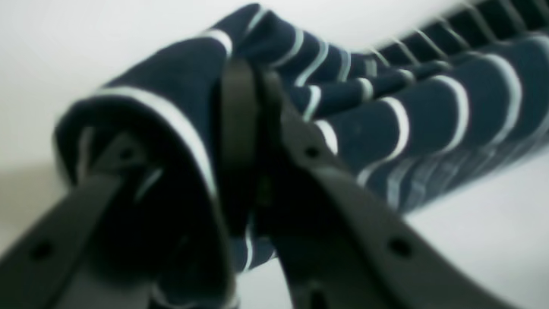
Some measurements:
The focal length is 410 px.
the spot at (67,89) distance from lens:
36 cm.
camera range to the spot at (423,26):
42 cm.
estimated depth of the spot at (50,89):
36 cm.
